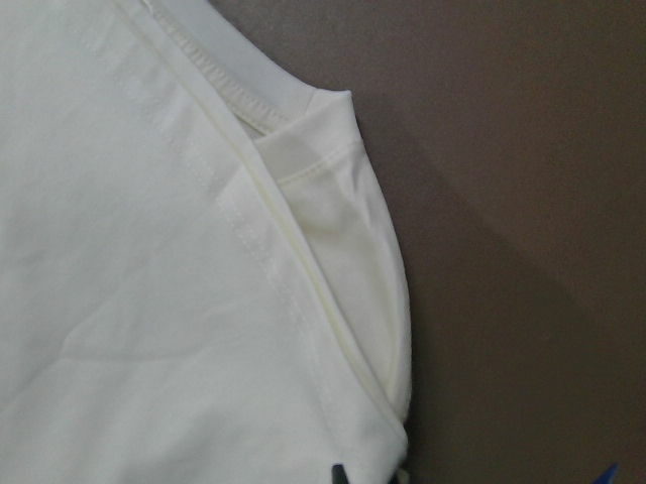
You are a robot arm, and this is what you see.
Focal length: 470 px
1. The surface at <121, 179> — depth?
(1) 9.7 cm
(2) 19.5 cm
(2)
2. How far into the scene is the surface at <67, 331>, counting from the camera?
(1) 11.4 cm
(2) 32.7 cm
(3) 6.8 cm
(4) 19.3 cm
(4)
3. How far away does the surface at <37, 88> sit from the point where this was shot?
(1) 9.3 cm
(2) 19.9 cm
(2)
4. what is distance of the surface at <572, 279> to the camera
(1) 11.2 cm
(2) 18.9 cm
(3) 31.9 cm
(2)
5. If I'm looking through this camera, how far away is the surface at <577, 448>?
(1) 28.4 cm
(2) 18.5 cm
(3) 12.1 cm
(2)
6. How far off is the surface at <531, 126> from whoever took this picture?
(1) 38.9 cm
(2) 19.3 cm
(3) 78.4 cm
(2)
